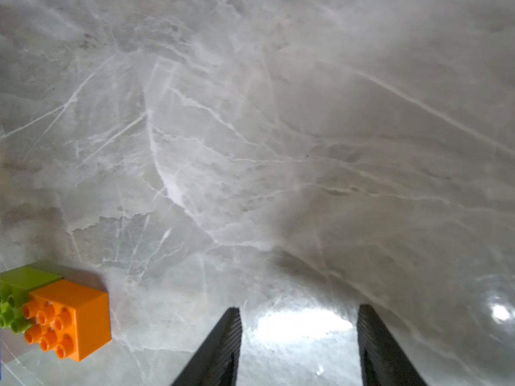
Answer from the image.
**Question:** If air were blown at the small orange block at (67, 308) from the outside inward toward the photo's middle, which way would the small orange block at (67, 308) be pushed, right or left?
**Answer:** Right

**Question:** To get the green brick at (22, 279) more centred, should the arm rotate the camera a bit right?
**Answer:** No

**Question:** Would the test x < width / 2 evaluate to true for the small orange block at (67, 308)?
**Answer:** Yes

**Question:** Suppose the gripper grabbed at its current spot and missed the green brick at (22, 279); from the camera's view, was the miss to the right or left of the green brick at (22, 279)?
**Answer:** Right

